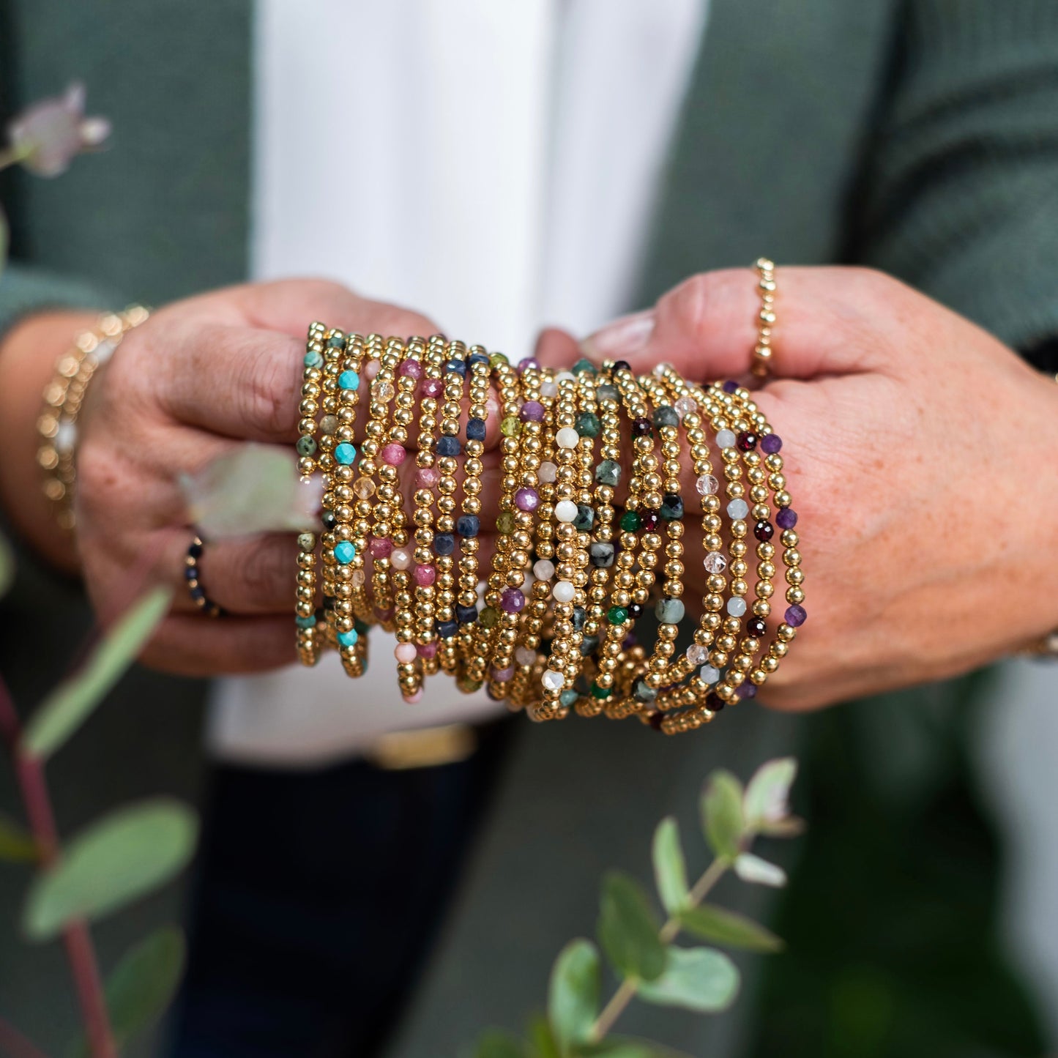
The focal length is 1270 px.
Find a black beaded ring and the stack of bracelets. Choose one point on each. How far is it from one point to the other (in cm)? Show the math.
Black beaded ring: pixel (196, 579), depth ≈ 28.2 cm
Stack of bracelets: pixel (541, 530), depth ≈ 25.5 cm
Difference in the image plane ≈ 7.7 cm
Depth difference = 28.2 − 25.5 = 2.7 cm
Distance = √(difference in the image plane² + depth difference²) = √(7.7² + 2.7²) = 8.2 cm
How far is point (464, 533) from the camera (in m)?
0.255
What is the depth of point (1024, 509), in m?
0.292
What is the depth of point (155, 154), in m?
0.369
